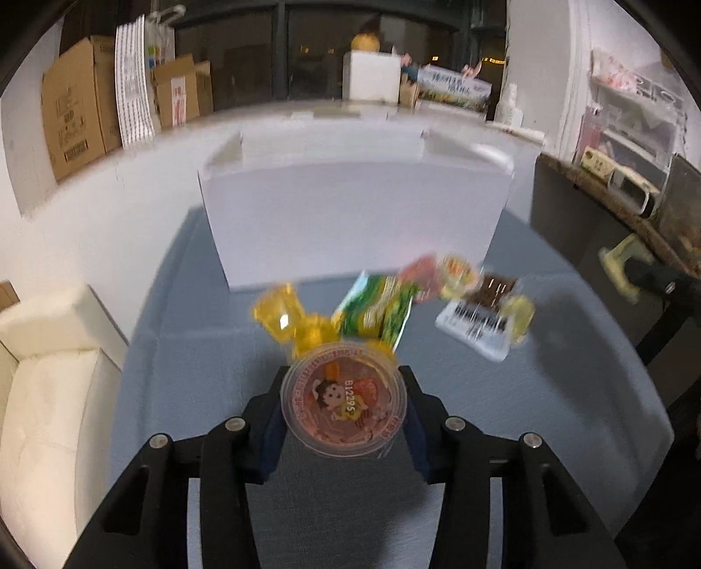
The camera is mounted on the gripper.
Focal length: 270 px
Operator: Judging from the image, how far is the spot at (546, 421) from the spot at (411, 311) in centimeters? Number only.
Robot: 15.2
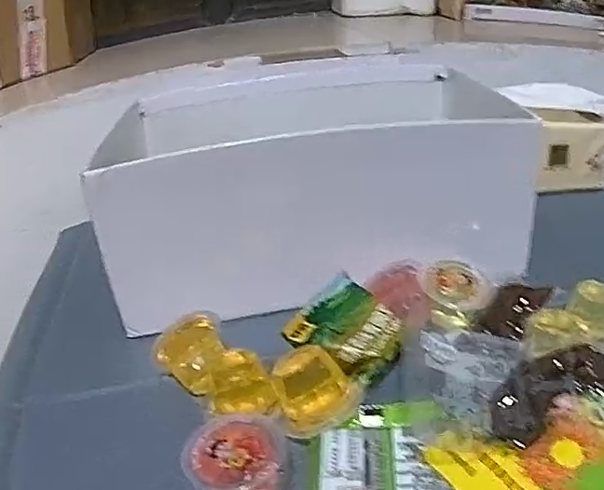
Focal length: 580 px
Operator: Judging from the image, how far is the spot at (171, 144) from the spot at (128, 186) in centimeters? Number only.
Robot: 20.0
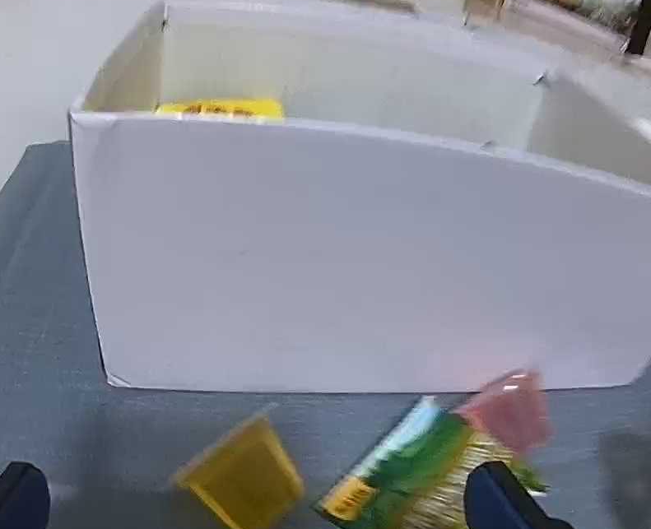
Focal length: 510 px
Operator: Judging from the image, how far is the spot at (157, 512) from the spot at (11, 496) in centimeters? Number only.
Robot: 8.6
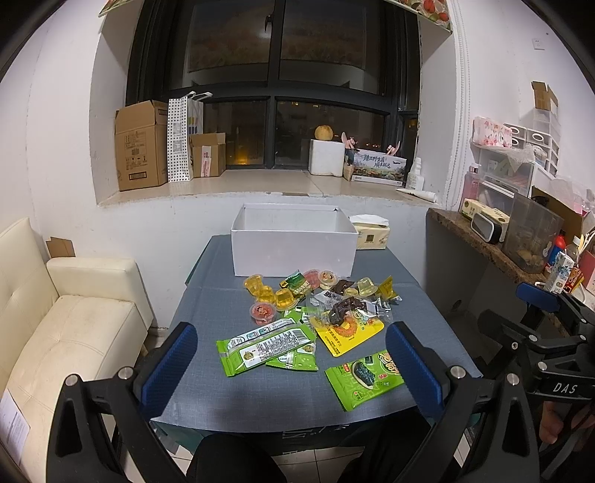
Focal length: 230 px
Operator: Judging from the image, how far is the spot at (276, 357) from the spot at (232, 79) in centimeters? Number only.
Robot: 130.6
